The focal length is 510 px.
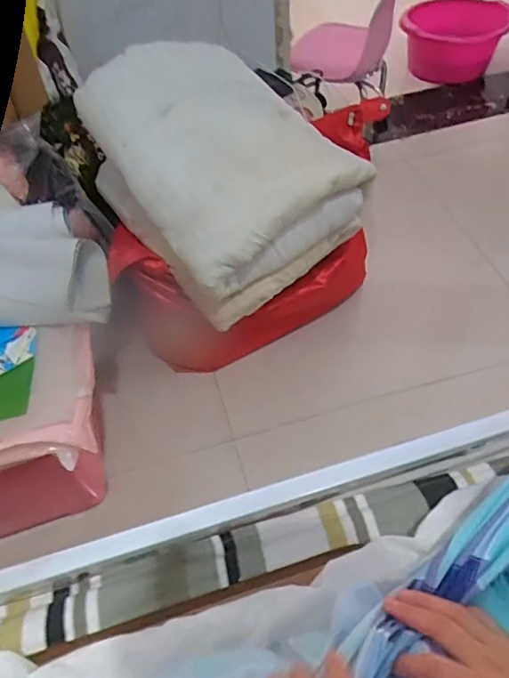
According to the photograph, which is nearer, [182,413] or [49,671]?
[49,671]

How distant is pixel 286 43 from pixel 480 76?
1.44 m

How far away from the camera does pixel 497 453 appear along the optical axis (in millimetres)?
606

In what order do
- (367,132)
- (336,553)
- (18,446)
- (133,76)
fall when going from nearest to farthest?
(336,553)
(18,446)
(133,76)
(367,132)

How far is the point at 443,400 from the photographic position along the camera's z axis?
4.052ft

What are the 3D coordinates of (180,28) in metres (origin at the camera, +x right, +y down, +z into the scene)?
(-0.208, -0.869, 1.418)

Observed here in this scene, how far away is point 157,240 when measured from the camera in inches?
38.47

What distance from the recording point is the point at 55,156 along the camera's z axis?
105.8cm

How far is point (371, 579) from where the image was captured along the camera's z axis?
1.601 feet

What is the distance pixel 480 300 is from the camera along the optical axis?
1379 millimetres

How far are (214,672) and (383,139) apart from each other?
204.2 centimetres

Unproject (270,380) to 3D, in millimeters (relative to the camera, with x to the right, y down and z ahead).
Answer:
(41, 104, 1274)

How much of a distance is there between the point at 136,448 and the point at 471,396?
814 mm

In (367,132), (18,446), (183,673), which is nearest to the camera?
(183,673)

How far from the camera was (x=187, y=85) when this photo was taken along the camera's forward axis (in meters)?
0.85

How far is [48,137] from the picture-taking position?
120.2 centimetres

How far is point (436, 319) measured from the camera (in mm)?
1456

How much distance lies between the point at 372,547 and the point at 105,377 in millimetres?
878

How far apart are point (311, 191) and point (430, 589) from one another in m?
0.64

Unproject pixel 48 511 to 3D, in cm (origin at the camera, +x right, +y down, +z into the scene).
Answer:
(-40.6, 34.0, 100.0)

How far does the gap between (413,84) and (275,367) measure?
1.88 metres

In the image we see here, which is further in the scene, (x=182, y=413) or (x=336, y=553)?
(x=182, y=413)

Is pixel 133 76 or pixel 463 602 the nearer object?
pixel 463 602
